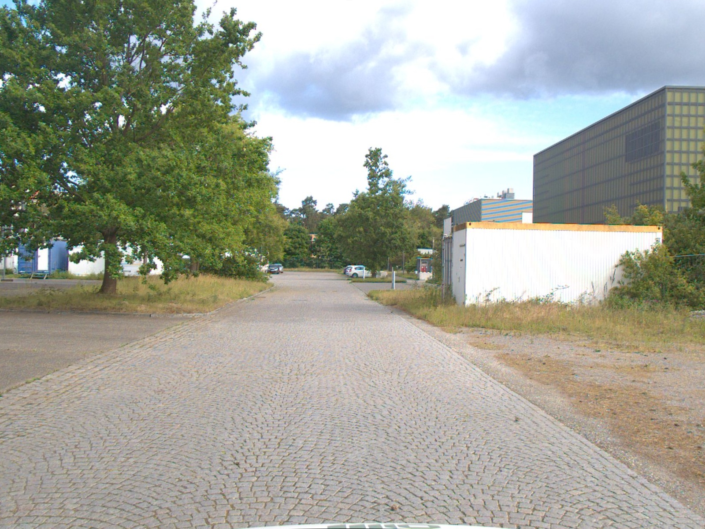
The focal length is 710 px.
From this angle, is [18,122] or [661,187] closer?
[18,122]

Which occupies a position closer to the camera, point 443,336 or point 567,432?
point 567,432

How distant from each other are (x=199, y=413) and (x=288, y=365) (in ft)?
12.3

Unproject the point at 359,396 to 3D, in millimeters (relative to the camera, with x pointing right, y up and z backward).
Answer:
(79, -1487, -8394)

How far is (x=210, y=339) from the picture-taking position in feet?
50.0

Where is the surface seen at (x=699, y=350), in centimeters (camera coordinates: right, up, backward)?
(658, -155, -1356)

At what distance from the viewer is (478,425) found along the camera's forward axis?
277 inches

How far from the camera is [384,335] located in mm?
16079

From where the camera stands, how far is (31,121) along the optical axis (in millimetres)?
20826

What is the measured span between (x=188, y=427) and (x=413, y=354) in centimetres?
638

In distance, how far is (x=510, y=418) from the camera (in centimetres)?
740

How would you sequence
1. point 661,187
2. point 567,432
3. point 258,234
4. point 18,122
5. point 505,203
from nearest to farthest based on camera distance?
point 567,432, point 18,122, point 661,187, point 258,234, point 505,203

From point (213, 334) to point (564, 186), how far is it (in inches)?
1601

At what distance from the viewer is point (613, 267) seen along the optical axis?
2204 cm

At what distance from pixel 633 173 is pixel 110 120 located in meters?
30.4

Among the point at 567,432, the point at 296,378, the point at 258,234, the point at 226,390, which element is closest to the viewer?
the point at 567,432

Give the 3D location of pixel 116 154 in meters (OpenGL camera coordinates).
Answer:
(-7.10, 3.14, -21.31)

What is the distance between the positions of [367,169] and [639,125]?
134ft

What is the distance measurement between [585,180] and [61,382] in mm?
43285

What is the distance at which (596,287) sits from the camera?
2168 centimetres

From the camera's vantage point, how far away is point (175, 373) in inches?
403

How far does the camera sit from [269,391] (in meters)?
8.68
